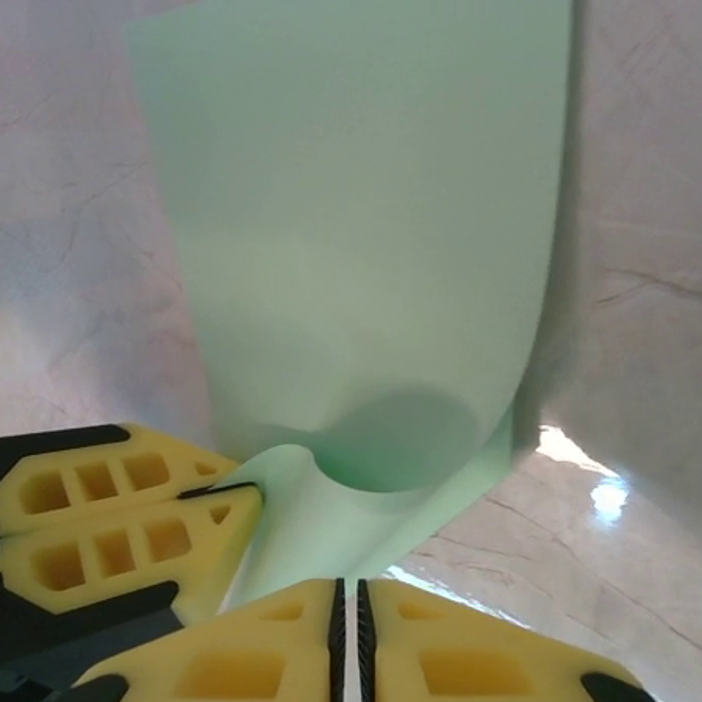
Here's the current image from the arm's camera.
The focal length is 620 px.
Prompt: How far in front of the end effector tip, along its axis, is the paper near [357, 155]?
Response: 5.7 cm.

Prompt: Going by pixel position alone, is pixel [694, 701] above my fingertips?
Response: No.

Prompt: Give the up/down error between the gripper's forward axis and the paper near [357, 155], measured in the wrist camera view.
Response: 5.9 cm up.

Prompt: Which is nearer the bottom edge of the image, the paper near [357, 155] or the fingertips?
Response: The fingertips.

